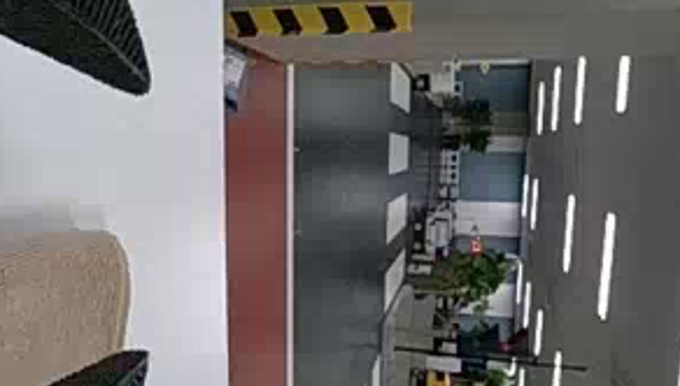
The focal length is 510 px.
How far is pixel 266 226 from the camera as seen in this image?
291.5 cm

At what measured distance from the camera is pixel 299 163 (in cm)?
337.9

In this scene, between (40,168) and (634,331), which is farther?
(634,331)

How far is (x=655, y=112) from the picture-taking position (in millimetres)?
4696

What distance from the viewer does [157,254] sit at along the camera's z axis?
403 mm

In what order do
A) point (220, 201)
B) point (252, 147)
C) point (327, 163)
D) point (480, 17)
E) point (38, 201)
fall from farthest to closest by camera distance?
point (327, 163)
point (252, 147)
point (480, 17)
point (220, 201)
point (38, 201)

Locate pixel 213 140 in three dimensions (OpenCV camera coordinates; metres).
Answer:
(-0.119, -0.049, 0.479)

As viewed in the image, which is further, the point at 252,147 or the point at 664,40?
the point at 252,147

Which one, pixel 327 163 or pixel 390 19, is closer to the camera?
pixel 390 19

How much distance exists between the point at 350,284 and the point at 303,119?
6.577 ft

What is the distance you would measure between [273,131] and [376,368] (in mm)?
4144

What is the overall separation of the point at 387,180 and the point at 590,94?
10.995 ft

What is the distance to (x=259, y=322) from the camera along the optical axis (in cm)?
287.5

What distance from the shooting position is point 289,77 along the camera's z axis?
3117 millimetres

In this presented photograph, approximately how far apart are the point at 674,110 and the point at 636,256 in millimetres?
1518

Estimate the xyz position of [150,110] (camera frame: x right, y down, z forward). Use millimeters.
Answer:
(-144, -62, 388)

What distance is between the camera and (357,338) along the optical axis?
17.103 ft

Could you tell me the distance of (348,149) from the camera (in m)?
4.624

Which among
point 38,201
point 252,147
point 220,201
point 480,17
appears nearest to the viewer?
point 38,201

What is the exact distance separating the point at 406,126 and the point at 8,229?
25.865ft

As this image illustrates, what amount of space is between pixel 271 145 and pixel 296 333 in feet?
4.480

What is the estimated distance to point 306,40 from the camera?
88.96 inches

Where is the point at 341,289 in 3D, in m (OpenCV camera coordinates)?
(0.011, 0.882, 4.549)
